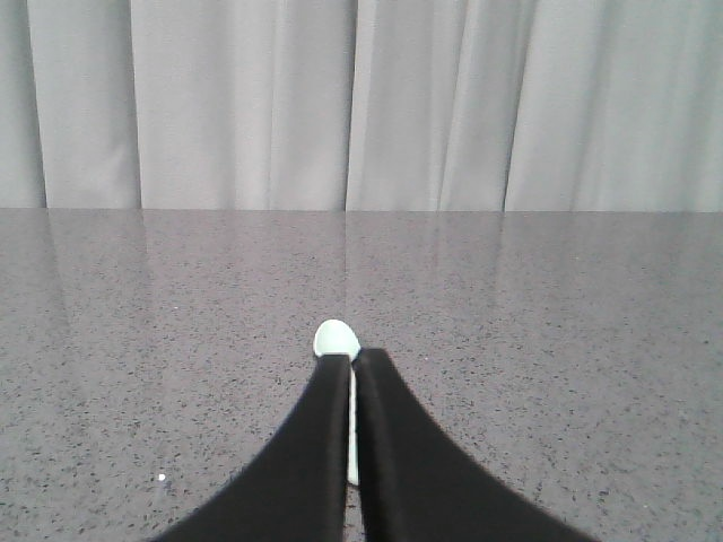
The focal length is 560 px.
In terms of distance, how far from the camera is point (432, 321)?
45.4 centimetres

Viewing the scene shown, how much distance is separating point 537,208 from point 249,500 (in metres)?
0.792

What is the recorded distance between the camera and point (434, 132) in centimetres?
76.9

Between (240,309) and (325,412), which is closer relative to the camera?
(325,412)

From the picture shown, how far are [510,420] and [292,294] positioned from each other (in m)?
0.227

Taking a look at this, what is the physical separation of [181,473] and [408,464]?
0.786 ft

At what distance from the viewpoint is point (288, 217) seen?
0.730 m

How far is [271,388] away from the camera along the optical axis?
0.353 metres

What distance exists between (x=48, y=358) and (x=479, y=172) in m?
0.585

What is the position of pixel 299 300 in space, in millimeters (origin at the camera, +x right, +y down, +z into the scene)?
(-42, 45, 483)

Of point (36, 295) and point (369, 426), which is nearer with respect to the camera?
point (369, 426)

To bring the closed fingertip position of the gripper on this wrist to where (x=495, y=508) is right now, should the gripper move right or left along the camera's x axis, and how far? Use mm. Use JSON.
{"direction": "right", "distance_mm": 17}

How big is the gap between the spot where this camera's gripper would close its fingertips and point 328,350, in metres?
0.266

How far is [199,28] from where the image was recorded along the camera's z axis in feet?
2.278

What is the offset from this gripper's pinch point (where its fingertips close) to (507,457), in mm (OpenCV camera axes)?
(84, 81, 180)

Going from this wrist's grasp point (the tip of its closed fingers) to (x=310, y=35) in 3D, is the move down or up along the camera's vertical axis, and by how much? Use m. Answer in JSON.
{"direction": "up", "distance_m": 0.295}

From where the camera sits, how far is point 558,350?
1.358 ft

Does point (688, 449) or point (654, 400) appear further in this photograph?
point (654, 400)

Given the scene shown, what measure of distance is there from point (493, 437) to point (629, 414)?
0.302ft

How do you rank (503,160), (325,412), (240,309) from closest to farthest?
(325,412) → (240,309) → (503,160)

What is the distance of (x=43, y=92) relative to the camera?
687mm

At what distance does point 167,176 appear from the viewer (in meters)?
0.741

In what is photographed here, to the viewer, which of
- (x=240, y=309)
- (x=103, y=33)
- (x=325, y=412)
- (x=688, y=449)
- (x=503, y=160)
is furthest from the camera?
(x=503, y=160)

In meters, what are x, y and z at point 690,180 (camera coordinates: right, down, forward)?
(0.499, -0.100, 0.824)

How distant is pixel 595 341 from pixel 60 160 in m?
0.650

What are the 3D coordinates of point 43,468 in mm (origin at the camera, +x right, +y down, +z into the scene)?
(-152, 109, 282)

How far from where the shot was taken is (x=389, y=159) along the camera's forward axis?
2.504ft
